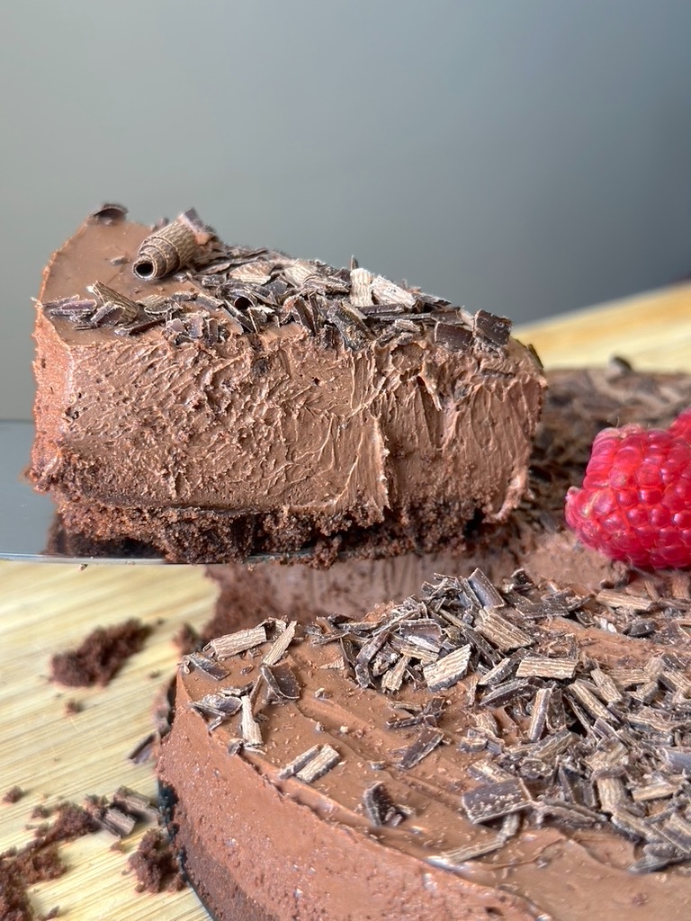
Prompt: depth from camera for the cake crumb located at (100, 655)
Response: 284 millimeters, roughly.

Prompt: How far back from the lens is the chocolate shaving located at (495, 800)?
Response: About 204 millimeters.

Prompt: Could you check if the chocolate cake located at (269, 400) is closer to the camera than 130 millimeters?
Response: no

